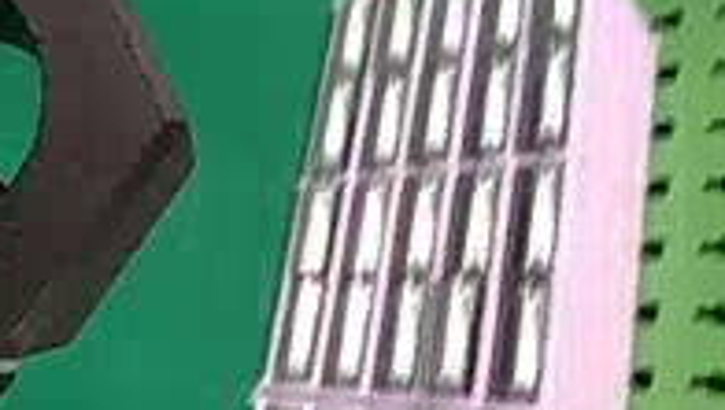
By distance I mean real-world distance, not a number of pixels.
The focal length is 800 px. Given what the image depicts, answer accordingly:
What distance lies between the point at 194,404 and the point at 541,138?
28.6cm

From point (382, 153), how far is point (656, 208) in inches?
8.47

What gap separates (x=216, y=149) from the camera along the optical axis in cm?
55.6

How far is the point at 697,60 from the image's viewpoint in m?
0.646

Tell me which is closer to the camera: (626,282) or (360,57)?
(626,282)

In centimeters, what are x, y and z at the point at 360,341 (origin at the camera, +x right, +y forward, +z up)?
(-0.2, 53.3, -9.3)

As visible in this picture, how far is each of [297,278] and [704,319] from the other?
0.957 ft

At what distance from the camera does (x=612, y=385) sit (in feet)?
1.787

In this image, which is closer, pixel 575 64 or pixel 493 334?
pixel 493 334

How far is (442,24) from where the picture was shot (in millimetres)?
595

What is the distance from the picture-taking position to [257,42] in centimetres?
59.2

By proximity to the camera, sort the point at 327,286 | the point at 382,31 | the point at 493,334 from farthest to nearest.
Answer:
the point at 382,31
the point at 327,286
the point at 493,334

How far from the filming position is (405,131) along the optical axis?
0.581 meters

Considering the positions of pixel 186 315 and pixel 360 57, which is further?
pixel 360 57

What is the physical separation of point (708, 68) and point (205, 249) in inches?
16.13

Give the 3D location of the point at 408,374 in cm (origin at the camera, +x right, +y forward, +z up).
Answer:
(2.9, 50.2, -10.9)

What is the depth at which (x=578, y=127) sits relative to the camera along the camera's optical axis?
0.513 metres

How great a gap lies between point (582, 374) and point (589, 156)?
14.1 centimetres

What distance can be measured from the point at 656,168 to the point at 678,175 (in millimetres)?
18

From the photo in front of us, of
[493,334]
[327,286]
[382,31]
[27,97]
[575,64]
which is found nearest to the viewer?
[27,97]

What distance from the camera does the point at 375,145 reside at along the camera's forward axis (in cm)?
59.2

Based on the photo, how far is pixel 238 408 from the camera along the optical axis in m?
0.555

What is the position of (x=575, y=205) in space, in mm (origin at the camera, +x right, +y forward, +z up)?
(130, 499, -1)
